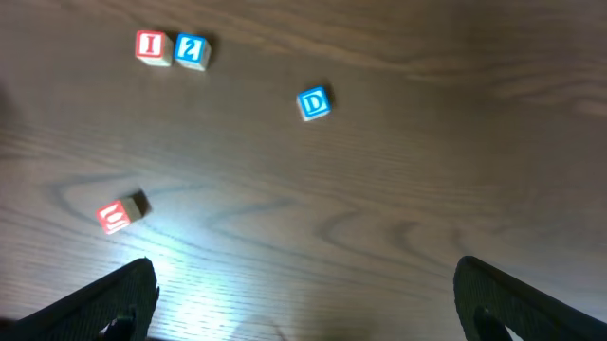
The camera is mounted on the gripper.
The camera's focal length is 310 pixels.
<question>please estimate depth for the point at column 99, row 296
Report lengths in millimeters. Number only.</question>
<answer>72</answer>
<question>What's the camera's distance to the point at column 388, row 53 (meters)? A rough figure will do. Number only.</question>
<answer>0.39</answer>
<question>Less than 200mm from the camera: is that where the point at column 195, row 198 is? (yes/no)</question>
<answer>No.</answer>
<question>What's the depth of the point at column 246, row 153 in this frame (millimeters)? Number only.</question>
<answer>380</answer>
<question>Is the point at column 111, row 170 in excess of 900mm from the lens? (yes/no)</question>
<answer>No.</answer>
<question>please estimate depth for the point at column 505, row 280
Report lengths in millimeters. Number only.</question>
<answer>74</answer>
